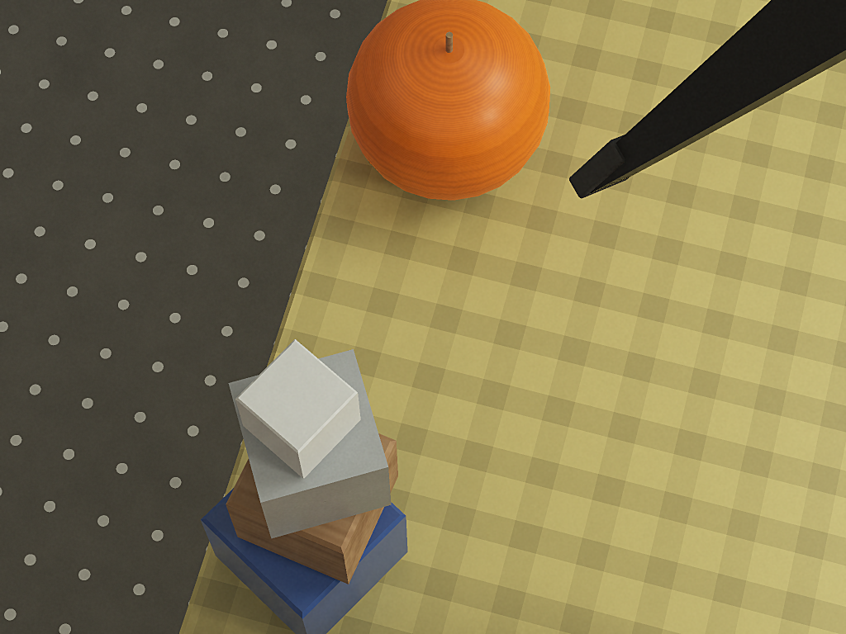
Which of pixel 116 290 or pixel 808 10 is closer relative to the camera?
pixel 808 10

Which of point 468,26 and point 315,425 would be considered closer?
point 315,425

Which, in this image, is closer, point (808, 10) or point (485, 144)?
point (808, 10)

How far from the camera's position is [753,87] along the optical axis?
1.270 feet

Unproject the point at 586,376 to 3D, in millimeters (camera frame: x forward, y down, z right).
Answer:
(677, 22, 61)

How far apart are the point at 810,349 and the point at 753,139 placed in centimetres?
9.0

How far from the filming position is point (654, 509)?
2.158 ft

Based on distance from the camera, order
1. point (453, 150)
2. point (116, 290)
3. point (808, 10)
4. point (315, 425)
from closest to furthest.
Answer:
point (808, 10) → point (315, 425) → point (453, 150) → point (116, 290)

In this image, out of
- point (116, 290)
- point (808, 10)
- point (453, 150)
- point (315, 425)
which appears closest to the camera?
point (808, 10)

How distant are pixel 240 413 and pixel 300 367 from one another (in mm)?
24

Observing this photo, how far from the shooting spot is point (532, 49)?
66.7cm

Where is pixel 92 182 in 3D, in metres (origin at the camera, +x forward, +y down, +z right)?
(1.617, -0.120, -0.294)

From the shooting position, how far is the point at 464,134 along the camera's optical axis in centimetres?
65.0

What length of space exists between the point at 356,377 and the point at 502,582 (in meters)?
0.139

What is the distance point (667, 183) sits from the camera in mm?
708

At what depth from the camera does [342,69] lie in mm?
1659

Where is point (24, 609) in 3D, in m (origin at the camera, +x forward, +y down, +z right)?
(1.469, 0.236, -0.321)

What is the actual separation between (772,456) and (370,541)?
15.9cm

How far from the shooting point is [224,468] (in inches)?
59.62

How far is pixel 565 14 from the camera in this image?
737 millimetres

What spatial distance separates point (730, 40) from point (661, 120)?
0.106 ft

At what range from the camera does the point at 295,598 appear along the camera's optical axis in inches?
23.47

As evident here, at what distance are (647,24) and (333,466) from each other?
286 mm
